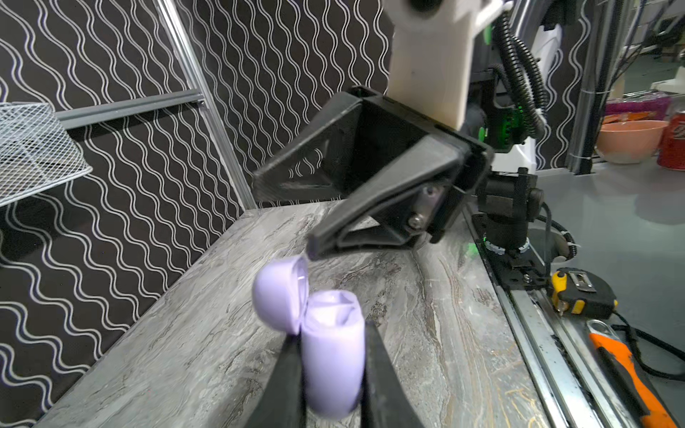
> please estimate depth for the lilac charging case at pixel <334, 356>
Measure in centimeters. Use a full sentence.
In this image, the depth of the lilac charging case at pixel <334, 356> is roughly 6.8 cm.
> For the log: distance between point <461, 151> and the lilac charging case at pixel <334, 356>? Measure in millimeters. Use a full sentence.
The straight-line distance between point <461, 151> and the lilac charging case at pixel <334, 356> is 103 mm.
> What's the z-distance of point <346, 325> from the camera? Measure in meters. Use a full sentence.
Along the camera's viewing axis, point <346, 325> is 0.072 m out.
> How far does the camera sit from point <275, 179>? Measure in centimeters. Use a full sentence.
The camera is separated from point <275, 179> by 12.4 cm.
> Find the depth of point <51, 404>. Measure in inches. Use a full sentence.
Point <51, 404> has a depth from the camera of 16.6 in.
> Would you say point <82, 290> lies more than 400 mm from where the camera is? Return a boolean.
True
